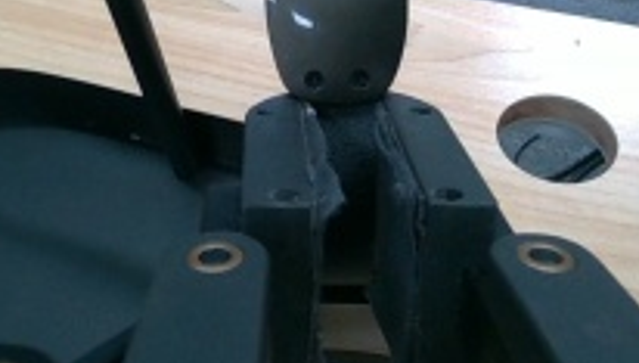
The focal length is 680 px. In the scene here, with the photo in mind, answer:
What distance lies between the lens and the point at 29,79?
293 mm

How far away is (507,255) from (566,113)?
26.2 centimetres

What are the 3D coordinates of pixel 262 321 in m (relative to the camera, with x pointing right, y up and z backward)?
(-0.005, -0.012, -0.062)

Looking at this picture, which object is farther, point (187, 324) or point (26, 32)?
point (26, 32)

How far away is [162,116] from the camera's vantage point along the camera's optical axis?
0.844 feet

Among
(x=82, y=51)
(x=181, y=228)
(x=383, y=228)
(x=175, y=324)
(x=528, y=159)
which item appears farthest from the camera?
(x=82, y=51)

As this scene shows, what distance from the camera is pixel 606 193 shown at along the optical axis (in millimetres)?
278

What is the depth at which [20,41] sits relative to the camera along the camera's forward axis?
0.35 metres

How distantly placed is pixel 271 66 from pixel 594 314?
0.28 metres

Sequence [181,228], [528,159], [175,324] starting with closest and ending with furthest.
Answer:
[175,324], [181,228], [528,159]

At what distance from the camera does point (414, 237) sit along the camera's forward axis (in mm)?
77

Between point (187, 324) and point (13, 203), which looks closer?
point (187, 324)

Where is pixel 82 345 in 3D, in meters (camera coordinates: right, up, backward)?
(-0.087, -0.059, -0.248)

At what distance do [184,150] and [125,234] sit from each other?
4.1 centimetres

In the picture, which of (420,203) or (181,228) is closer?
(420,203)

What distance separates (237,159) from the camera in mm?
284

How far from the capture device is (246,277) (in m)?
0.07

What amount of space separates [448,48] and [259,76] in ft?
0.31

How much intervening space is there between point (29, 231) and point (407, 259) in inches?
9.37

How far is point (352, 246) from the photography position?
0.302ft

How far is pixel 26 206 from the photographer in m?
0.28

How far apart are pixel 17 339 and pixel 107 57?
0.15m

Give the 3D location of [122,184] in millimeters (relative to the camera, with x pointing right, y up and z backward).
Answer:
(-85, -1, -289)
